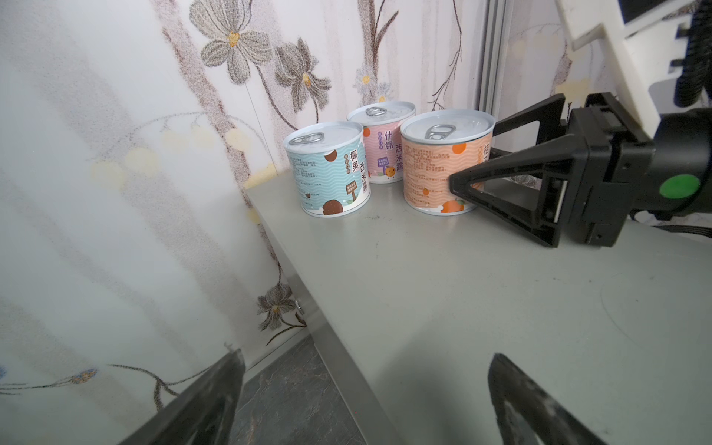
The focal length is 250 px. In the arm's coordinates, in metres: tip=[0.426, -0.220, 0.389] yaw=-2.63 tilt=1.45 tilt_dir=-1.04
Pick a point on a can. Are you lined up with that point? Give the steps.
Can: at (446, 136)
Spot straight below the gripper: (372, 404)
Error right in the picture ≈ 0.069 m
Error up in the picture ≈ 0.137 m
Picture right, in the arm's axes = (cos(yaw), sin(yaw)) = (cos(-2.63), sin(-2.63)) = (-0.872, -0.490)
Picture up, in the arm's axes = (-sin(yaw), cos(yaw)) = (0.490, -0.872)
Move = error right * picture right + error up * picture up = 0.069 * (-0.872, -0.490) + 0.137 * (0.490, -0.872) = (0.007, -0.153) m
New position = tip + move = (0.426, -0.220) + (0.007, -0.153) = (0.433, -0.373) m
Length of the move = sqrt(0.007^2 + (-0.153)^2) = 0.153 m
Lined up (within 0.02 m)? 0.153 >= 0.02, so no
